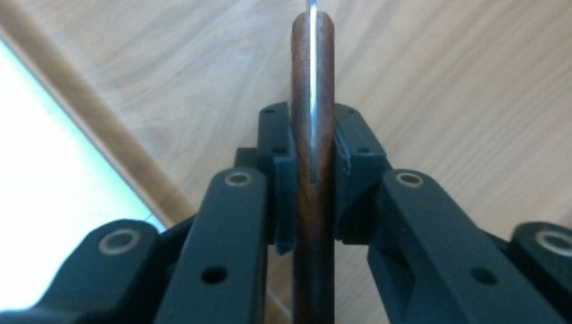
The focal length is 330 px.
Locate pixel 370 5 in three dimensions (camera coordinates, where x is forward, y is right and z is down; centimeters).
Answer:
(12.0, 3.1, -5.7)

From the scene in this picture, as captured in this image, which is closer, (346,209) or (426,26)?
(346,209)

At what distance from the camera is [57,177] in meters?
0.112

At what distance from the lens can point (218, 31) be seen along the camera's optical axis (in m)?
0.114

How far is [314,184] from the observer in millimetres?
91

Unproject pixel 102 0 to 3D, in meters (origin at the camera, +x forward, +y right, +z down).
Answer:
(0.109, -0.061, -0.054)

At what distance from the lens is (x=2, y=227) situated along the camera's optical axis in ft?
0.361

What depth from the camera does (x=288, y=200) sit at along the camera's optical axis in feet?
0.277

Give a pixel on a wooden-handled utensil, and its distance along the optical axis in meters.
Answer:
[312,169], 0.091 meters

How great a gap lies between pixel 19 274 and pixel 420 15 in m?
0.170

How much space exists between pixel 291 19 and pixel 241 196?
0.244 ft

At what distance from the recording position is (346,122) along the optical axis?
0.097 metres

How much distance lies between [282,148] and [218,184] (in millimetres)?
20

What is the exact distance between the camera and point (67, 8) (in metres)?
0.108

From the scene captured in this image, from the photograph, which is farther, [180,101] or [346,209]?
[180,101]

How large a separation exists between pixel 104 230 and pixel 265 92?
0.071 meters

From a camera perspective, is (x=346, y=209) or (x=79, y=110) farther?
(x=79, y=110)

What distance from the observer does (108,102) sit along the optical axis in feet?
0.362
